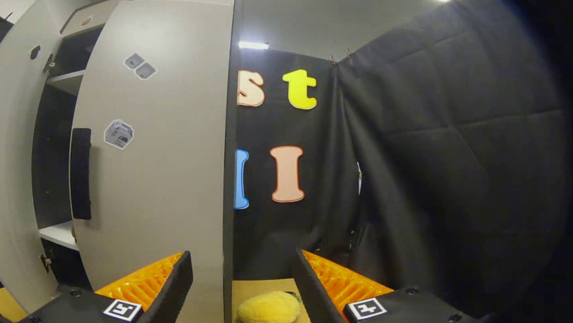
spatial distance point column 397, row 36 to point column 136, row 169 (cm): 117.7
point column 136, row 169 z-depth (cm): 25.5
point column 297, row 167 camera distance (cm): 112.3
3D dist point column 309, row 117 to point column 204, row 243 (cm): 100.6
point column 350, row 250 distance to camera (cm): 102.5
depth of point column 331, row 241 (cm): 108.4
camera range to point column 397, row 36 (cm): 78.0
